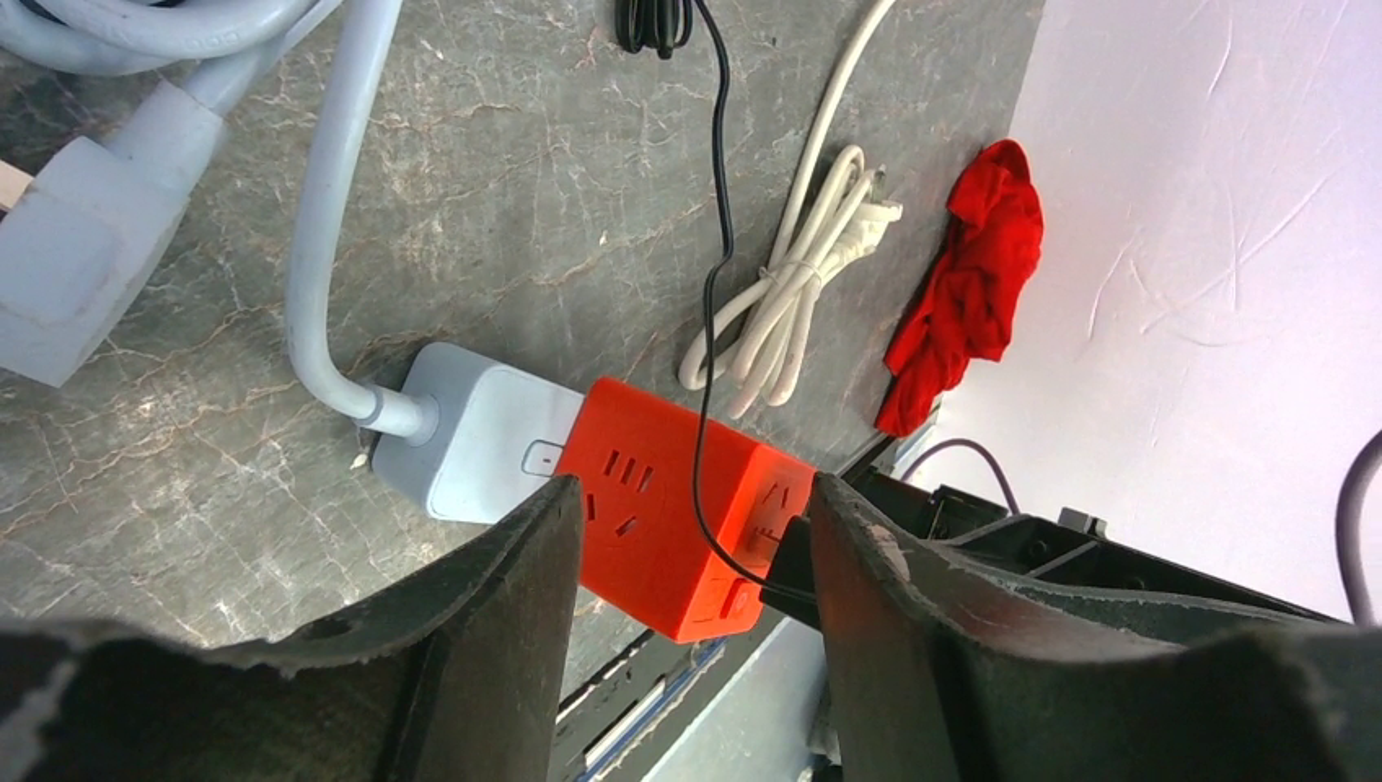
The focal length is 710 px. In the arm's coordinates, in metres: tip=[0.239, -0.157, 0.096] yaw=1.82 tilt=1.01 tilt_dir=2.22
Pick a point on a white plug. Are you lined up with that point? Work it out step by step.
White plug: at (88, 227)
Spot straight below the gripper: (485, 393)
Error right in the image ~ -0.066 m
Error up in the image ~ 0.063 m
Image right, in the arm's axes = (cos(yaw), sin(yaw)) = (cos(1.82), sin(1.82)) = (-0.247, 0.969)
Image up, in the arm's axes = (-sin(yaw), cos(yaw)) = (-0.969, -0.247)
Move = error right * image right + error up * image up = -0.066 * (-0.247, 0.969) + 0.063 * (-0.969, -0.247) = (-0.045, -0.080) m
Goal = tip + move = (0.239, -0.157) + (-0.045, -0.080) = (0.194, -0.237) m
Distance to move = sqrt((-0.045)**2 + (-0.080)**2) = 0.092 m
Lined up (within 0.02 m)? 0.092 >= 0.02, so no
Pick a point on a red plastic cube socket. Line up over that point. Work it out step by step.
Red plastic cube socket: at (654, 571)
Spot straight below the gripper: (485, 393)
Error right in the image ~ 0.012 m
Error up in the image ~ -0.049 m
Image right, in the arm's axes = (cos(yaw), sin(yaw)) = (cos(1.82), sin(1.82)) = (-0.247, 0.969)
Image up, in the arm's axes = (-sin(yaw), cos(yaw)) = (-0.969, -0.247)
Move = error right * image right + error up * image up = 0.012 * (-0.247, 0.969) + (-0.049) * (-0.969, -0.247) = (0.045, 0.024) m
Goal = tip + move = (0.239, -0.157) + (0.045, 0.024) = (0.284, -0.133) m
Distance to move = sqrt(0.045**2 + 0.024**2) = 0.051 m
Already lined up (within 0.02 m)? 0.051 >= 0.02, so no
